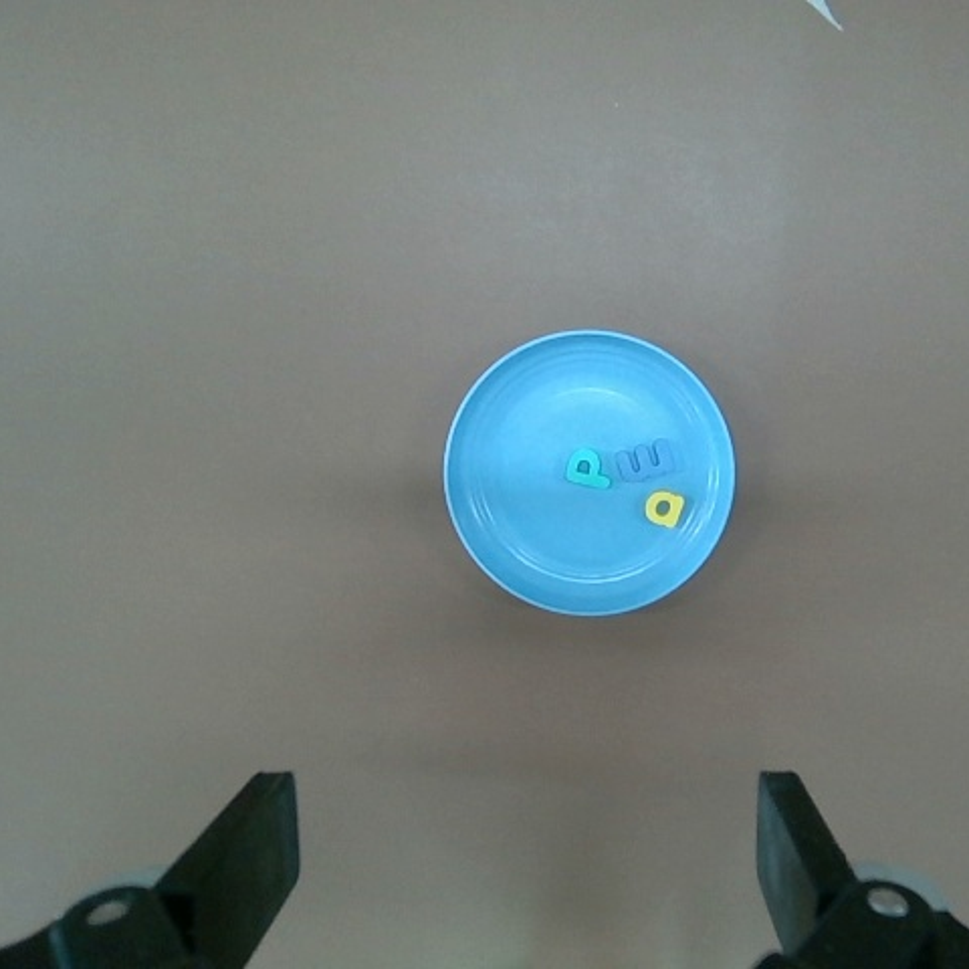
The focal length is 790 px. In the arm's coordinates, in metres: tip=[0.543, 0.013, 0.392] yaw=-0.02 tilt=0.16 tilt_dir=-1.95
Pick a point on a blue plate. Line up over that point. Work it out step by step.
Blue plate: pixel (588, 459)
Spot straight below the gripper: (595, 449)
Gap right in the image ≈ -0.005 m
Gap up in the image ≈ -0.006 m
Image right, in the arm's axes = (cos(yaw), sin(yaw)) = (cos(-0.02), sin(-0.02)) = (1.000, -0.020)
Image up, in the arm's axes = (-sin(yaw), cos(yaw)) = (0.020, 1.000)
Move = gap right × image right + gap up × image up = -0.005 × (1.000, -0.020) + (-0.006) × (0.020, 1.000) = (-0.005, -0.006) m
Goal = tip + move = (0.543, 0.013) + (-0.005, -0.006) = (0.538, 0.007) m
Distance to move = √((-0.005)² + (-0.006)²) = 0.008 m
Lined up before the move (within 0.02 m)? 0.008 < 0.02, so yes
